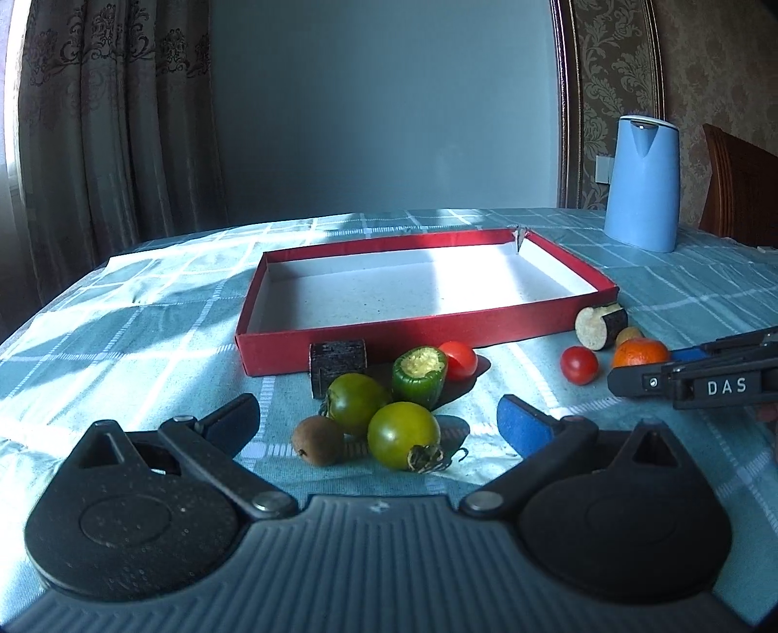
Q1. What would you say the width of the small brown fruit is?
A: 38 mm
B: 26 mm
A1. B

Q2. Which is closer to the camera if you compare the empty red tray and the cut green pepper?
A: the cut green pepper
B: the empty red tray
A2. A

